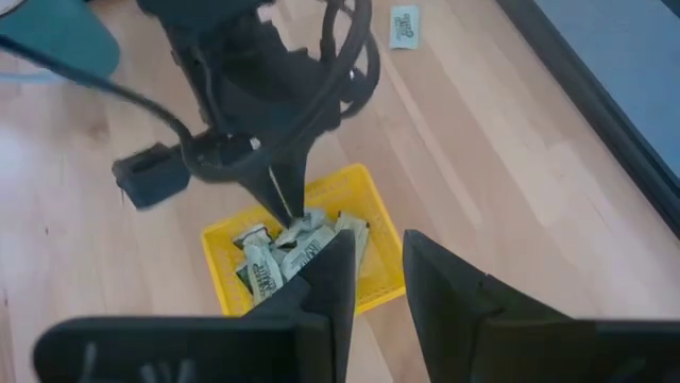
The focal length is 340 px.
| forward TCP travel left to the yellow tray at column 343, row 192 | 8in |
